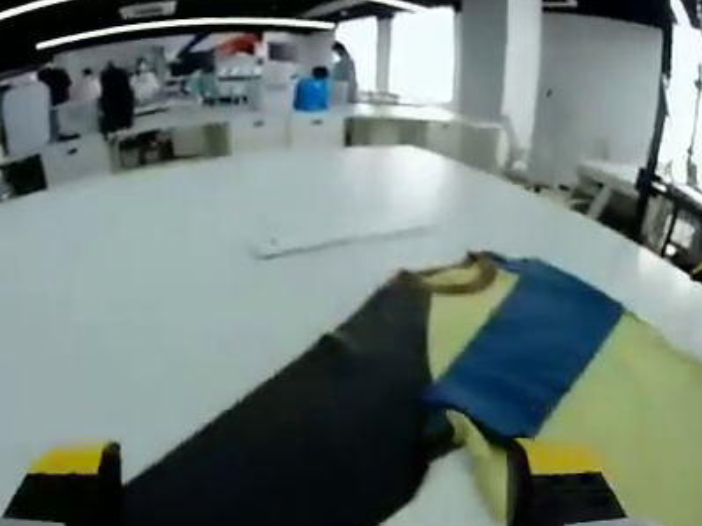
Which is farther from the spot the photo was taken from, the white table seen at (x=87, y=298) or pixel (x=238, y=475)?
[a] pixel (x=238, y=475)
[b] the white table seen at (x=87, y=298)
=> [b] the white table seen at (x=87, y=298)
